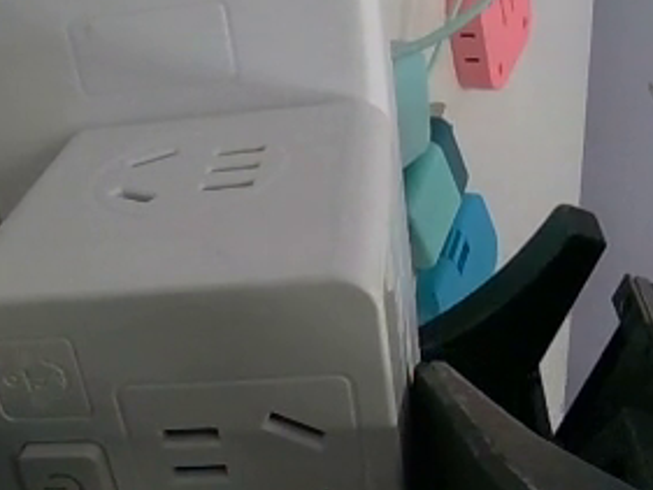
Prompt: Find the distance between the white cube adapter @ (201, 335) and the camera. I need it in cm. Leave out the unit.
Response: 10.9

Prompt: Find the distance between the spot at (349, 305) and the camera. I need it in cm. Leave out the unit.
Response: 10.8

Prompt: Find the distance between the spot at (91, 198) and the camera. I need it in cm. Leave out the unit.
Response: 13.1

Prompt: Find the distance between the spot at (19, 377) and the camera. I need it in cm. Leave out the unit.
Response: 11.3

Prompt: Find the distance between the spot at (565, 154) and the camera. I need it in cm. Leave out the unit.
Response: 60.3

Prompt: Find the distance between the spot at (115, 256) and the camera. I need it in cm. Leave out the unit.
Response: 11.4

